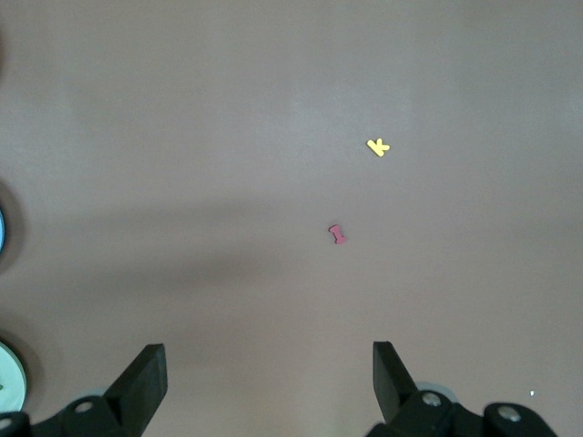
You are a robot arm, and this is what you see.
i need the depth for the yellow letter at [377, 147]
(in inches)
22.9
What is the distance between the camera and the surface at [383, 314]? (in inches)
24.8
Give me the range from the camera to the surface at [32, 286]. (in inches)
23.1
